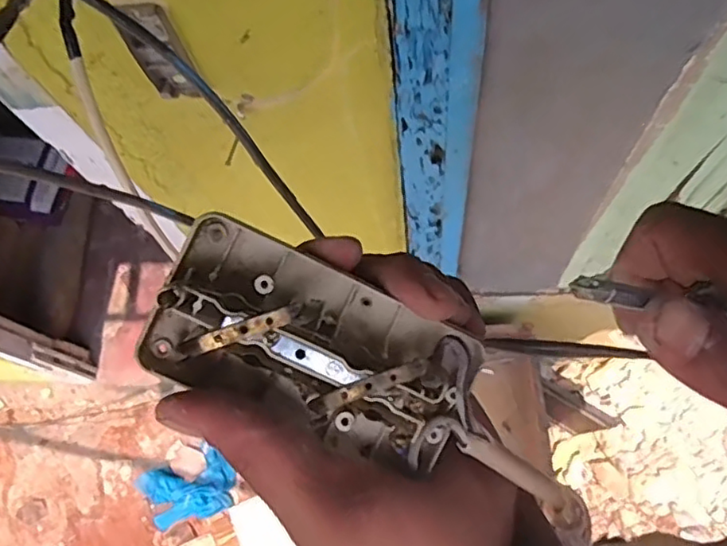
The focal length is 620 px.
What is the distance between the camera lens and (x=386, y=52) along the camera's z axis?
623mm

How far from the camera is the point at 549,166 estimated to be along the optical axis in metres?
0.906

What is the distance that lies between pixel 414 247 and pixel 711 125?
0.493m

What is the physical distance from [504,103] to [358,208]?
27.2 cm

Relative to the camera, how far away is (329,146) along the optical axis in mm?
774

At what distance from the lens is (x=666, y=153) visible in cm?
83.3

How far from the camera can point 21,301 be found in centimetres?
241.8

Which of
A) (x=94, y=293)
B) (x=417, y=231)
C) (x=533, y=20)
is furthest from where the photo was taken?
(x=94, y=293)

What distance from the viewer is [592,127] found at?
80.1cm

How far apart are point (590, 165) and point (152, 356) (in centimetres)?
81.6

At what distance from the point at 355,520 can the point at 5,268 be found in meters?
2.510

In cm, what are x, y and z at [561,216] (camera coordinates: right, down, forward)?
(34.2, -9.7, 107.0)

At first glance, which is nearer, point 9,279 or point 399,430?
point 399,430

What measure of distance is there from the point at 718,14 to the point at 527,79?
0.639 feet

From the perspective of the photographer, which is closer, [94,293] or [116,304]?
[116,304]

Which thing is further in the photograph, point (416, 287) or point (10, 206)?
point (10, 206)

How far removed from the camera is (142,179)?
850 mm

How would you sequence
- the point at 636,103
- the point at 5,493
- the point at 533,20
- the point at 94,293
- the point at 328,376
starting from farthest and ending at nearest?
the point at 94,293
the point at 5,493
the point at 636,103
the point at 533,20
the point at 328,376

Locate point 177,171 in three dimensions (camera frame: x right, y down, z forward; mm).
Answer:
(-258, -141, 863)

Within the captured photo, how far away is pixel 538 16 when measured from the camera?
24.33 inches

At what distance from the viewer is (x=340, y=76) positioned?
2.139 feet

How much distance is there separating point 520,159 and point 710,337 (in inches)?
29.04

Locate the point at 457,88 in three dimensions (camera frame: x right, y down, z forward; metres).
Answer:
(0.102, -0.200, 0.674)
